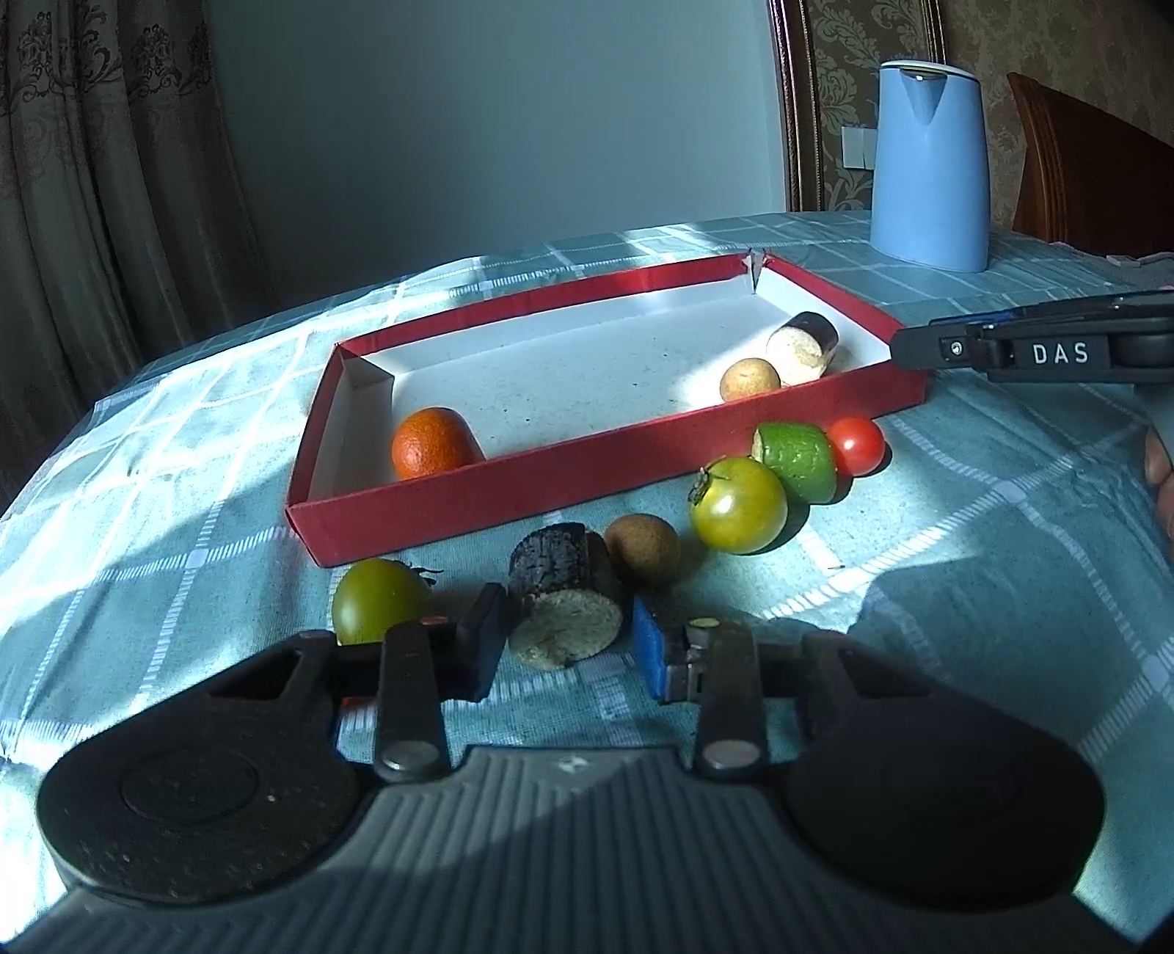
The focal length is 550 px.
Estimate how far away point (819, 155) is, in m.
0.885
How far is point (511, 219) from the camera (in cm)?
111.5
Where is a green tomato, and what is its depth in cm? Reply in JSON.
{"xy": [735, 498], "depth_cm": 17.7}
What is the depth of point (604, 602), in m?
0.139
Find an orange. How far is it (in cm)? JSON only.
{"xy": [434, 439], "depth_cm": 20.7}
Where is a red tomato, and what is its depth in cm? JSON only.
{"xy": [858, 442], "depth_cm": 20.8}
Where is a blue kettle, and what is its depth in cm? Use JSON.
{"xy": [931, 180], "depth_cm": 42.0}
